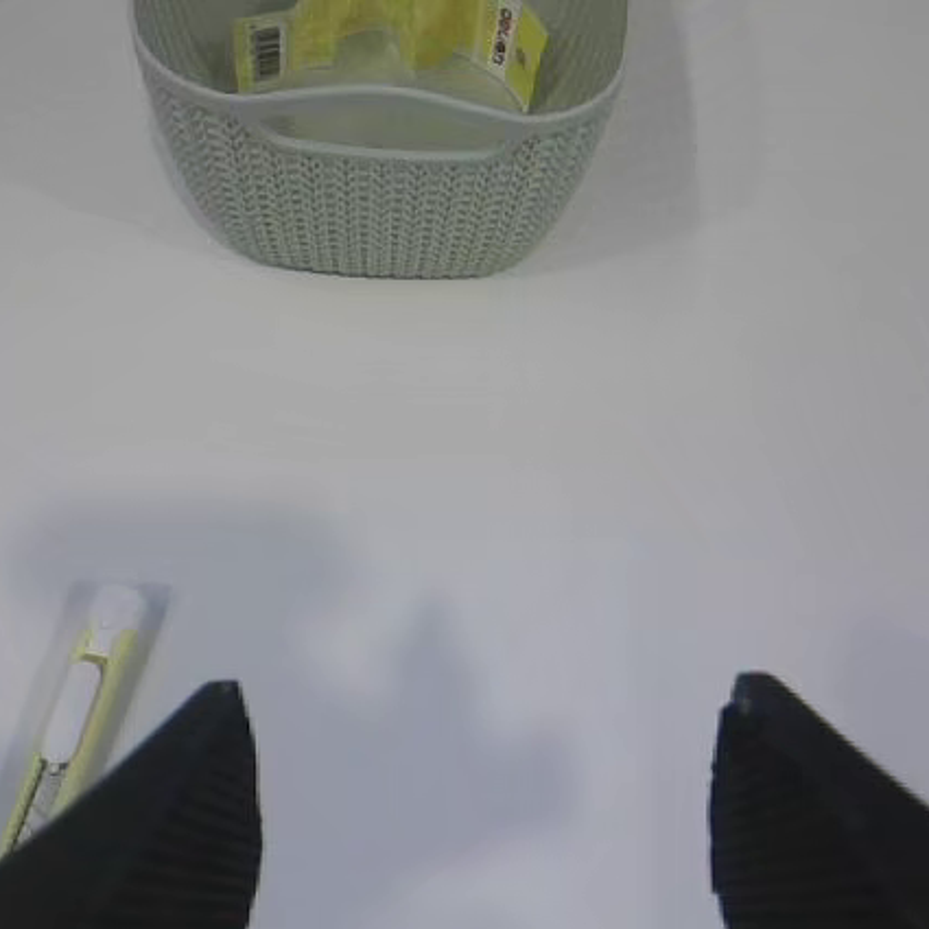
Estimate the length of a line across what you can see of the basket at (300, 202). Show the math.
Physical size ≈ 13.3 cm
Edges: (165, 138), (597, 138)
Size in the image = 597 − 165 = 432 px
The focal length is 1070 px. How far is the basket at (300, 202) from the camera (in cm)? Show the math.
Distance from the camera = focal length × physical size ÷ size in the image = 1070 × 13.3 ÷ 432 = 32.9 cm
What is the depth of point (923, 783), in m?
0.32
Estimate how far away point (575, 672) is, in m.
0.33
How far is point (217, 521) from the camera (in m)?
0.34
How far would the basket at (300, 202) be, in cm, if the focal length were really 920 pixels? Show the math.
Distance from the camera = focal length × physical size ÷ size in the image = 920 × 13.3 ÷ 432 = 28.3 cm
